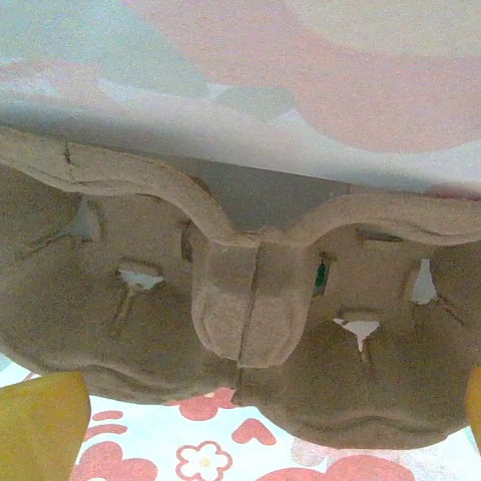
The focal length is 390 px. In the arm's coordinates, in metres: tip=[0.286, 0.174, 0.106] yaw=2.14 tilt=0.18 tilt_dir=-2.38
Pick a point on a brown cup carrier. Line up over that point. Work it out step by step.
Brown cup carrier: at (99, 265)
Going straight down, the gripper lands at: (282, 268)
Error right in the picture ~ -0.085 m
Error up in the picture ~ 0.003 m
Picture right, in the arm's axes = (cos(yaw), sin(yaw)) = (cos(2.14), sin(2.14)) = (-0.539, 0.842)
Picture up, in the arm's axes = (-sin(yaw), cos(yaw)) = (-0.842, -0.539)
Move = error right * picture right + error up * picture up = -0.085 * (-0.539, 0.842) + 0.003 * (-0.842, -0.539) = (0.043, -0.073) m
Goal = tip + move = (0.286, 0.174) + (0.043, -0.073) = (0.329, 0.101) m
Length of the move = sqrt(0.043**2 + (-0.073)**2) = 0.085 m
Already lined up (within 0.02 m)? 0.085 >= 0.02, so no
